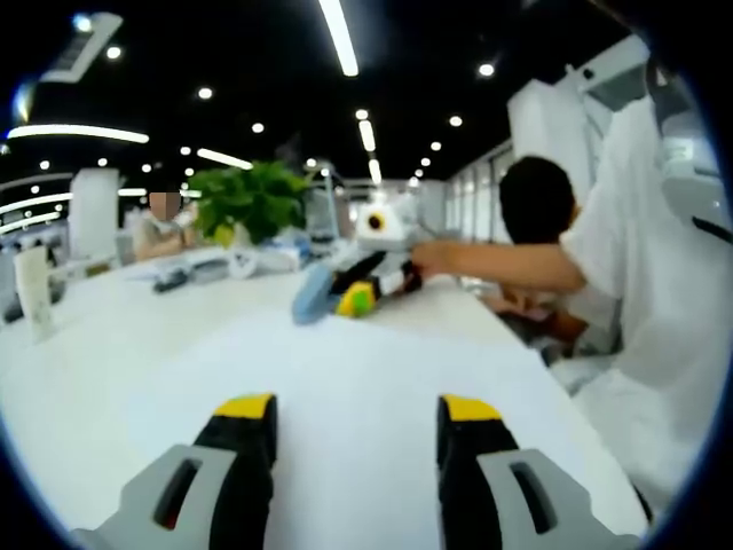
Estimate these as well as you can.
For this image, determine the depth of the green plant at 246,201. Use cm.
42.2 centimetres.

For this image, determine the depth of point 349,331. Use cm.
23.8 centimetres.

For this image, determine the depth of point 289,337. Use cm.
22.0 centimetres.

